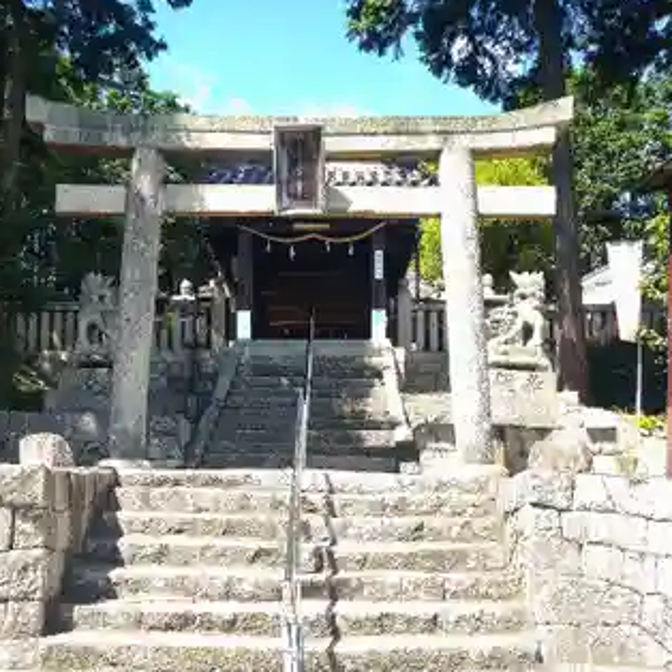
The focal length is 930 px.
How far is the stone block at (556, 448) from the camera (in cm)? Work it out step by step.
Endpoints: (528, 454), (592, 454)
Physical size ≈ 37.4 cm
Size in the image = 592 − 528 = 64 px
Distance from the camera = focal length × physical size / size in the image = 930 × 37.4 / 64 = 543.5 cm
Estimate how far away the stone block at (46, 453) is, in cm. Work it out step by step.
Endpoints: (18, 450), (72, 451)
Physical size ≈ 31.6 cm
Size in the image = √((72 − 18)² + (451 − 450)²) = 54 px
Distance from the camera = focal length × physical size / size in the image = 930 × 31.6 / 54 = 544.2 cm
